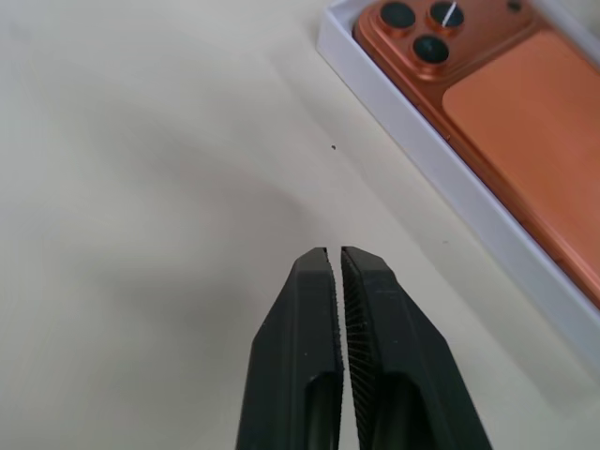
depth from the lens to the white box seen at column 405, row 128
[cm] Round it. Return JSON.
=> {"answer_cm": 14}
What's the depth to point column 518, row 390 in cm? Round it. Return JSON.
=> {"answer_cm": 13}
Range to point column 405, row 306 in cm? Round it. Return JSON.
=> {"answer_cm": 7}
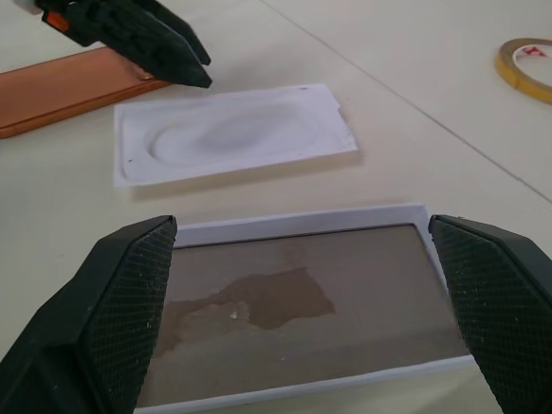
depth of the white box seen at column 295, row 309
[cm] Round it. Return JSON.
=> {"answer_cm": 20}
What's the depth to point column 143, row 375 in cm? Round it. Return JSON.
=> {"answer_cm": 8}
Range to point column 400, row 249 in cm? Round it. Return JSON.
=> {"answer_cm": 22}
